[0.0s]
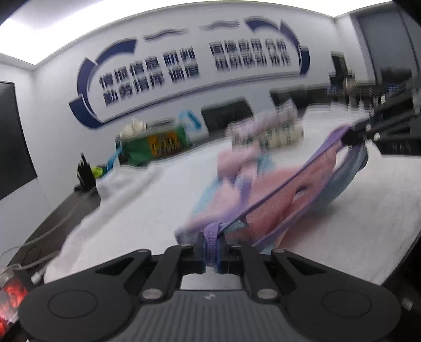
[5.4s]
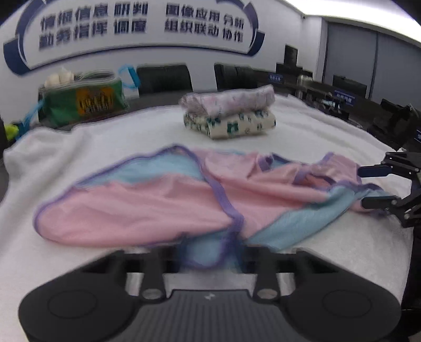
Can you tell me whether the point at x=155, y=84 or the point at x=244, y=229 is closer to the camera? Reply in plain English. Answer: When the point at x=155, y=84 and the point at x=244, y=229 are compared by distance to the camera, the closer is the point at x=244, y=229.
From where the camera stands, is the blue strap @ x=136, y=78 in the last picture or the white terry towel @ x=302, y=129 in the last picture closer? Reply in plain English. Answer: In the comparison between the blue strap @ x=136, y=78 in the last picture and the white terry towel @ x=302, y=129 in the last picture, the closer to the camera is the white terry towel.
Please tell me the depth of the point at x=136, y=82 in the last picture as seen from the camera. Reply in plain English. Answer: Along the camera's viewing axis, the point at x=136, y=82 in the last picture is 63.8 centimeters out.
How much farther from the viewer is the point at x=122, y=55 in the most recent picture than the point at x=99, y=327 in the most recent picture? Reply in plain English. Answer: Along the viewing axis, the point at x=122, y=55 in the most recent picture lies beyond the point at x=99, y=327 in the most recent picture by 175.2 centimeters.
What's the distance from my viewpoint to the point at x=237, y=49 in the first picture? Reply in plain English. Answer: Relative to the camera, the point at x=237, y=49 in the first picture sits at a depth of 236.4 centimeters.
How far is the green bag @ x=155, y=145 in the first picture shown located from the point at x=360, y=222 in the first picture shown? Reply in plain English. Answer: The straight-line distance between the green bag @ x=155, y=145 in the first picture shown and the point at x=360, y=222 in the first picture shown is 74.2 centimeters.
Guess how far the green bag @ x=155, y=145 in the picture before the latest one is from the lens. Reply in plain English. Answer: In camera coordinates, the green bag @ x=155, y=145 in the picture before the latest one has a depth of 76.4 centimeters.
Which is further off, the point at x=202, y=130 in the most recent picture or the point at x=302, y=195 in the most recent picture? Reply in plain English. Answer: Out of the point at x=202, y=130 in the most recent picture and the point at x=302, y=195 in the most recent picture, the one further from the camera is the point at x=202, y=130 in the most recent picture.
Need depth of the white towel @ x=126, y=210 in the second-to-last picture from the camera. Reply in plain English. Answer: Measured from the camera, the white towel @ x=126, y=210 in the second-to-last picture is 40.0 centimeters away.
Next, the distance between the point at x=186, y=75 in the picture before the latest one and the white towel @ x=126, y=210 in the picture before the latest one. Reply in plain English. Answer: Measured point to point, the point at x=186, y=75 in the picture before the latest one and the white towel @ x=126, y=210 in the picture before the latest one are 256.5 centimeters apart.
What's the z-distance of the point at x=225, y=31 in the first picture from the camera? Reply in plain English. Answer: Seen from the camera, the point at x=225, y=31 in the first picture lies at a depth of 222.6 centimeters.
